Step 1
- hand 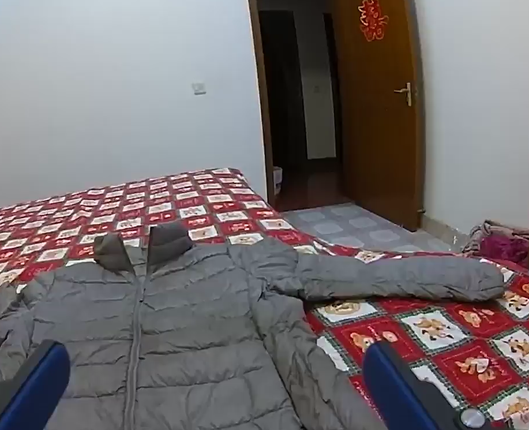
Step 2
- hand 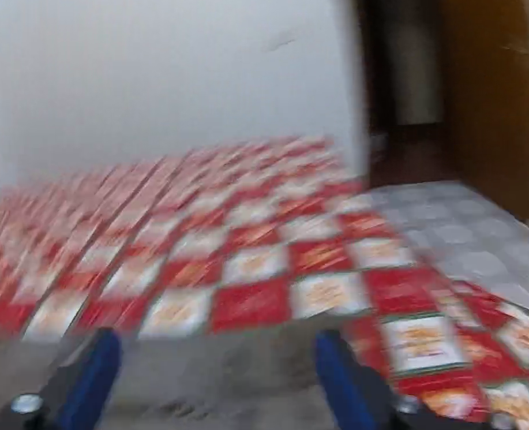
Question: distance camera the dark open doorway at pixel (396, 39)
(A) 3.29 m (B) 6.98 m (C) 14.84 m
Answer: A

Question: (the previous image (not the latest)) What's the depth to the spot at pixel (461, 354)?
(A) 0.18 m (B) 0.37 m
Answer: B

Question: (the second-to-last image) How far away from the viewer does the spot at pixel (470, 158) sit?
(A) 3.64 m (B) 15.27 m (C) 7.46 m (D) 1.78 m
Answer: D

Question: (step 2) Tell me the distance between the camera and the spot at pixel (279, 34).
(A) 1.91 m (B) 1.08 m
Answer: A

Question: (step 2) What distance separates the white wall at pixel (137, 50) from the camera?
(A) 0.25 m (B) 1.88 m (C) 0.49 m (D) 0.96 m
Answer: B

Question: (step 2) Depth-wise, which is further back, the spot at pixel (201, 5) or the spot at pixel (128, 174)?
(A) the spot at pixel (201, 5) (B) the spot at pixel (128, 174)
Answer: A

